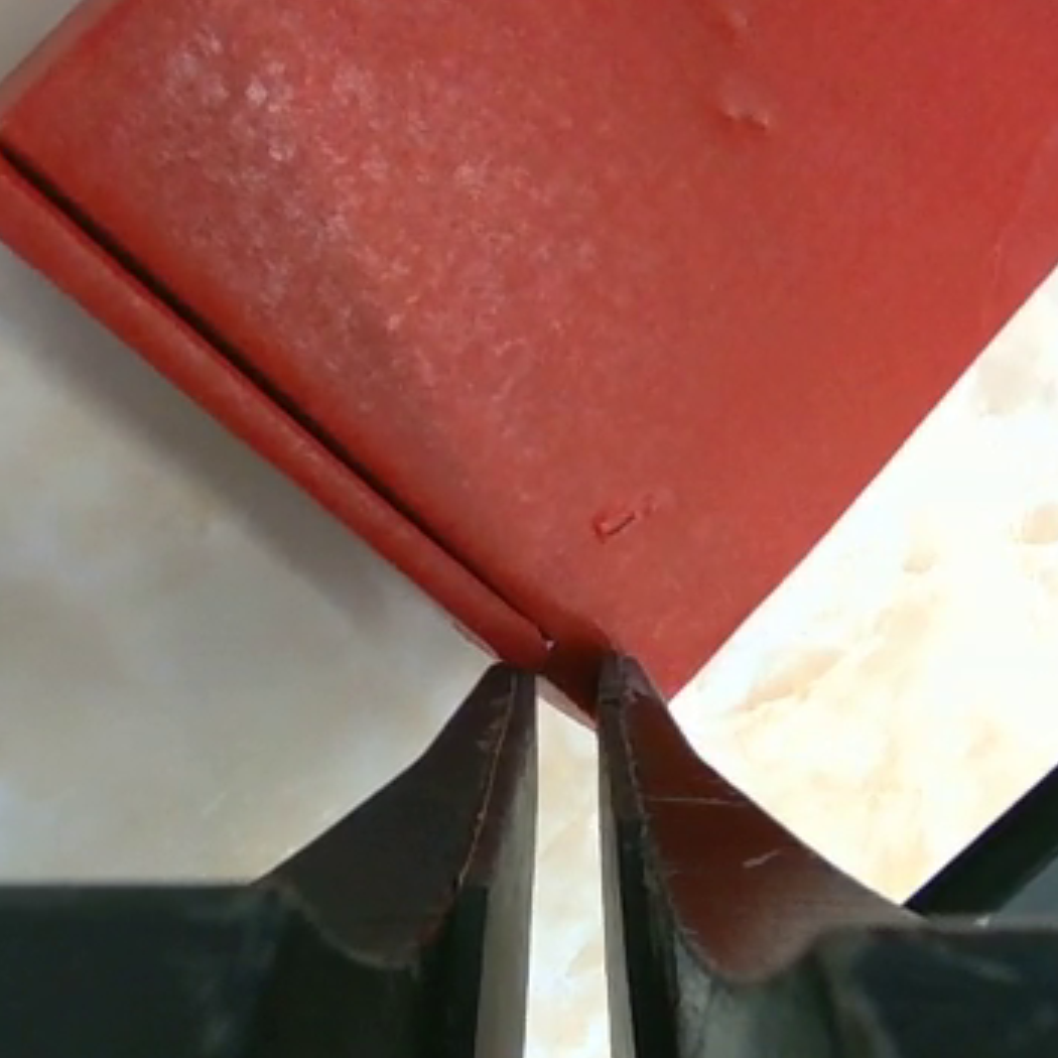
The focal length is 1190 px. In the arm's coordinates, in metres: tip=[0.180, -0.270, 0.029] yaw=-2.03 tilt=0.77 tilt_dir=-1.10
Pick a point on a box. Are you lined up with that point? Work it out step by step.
Box: at (600, 204)
Spot straight below the gripper: (564, 689)
Offset right in the picture: about 0.001 m
Offset up in the picture: about 0.059 m
Picture right, in the arm's axes = (cos(yaw), sin(yaw)) = (cos(-2.03), sin(-2.03)) = (-0.443, -0.896)
Picture up, in the arm's axes = (-sin(yaw), cos(yaw)) = (0.896, -0.443)
Move = offset right * picture right + offset up * picture up = 0.001 * (-0.443, -0.896) + 0.059 * (0.896, -0.443) = (0.052, -0.027) m
New position = tip + move = (0.180, -0.270) + (0.052, -0.027) = (0.232, -0.297) m
Distance to move = sqrt(0.052^2 + (-0.027)^2) = 0.059 m
Lined up (within 0.02 m)? 0.059 >= 0.02, so no
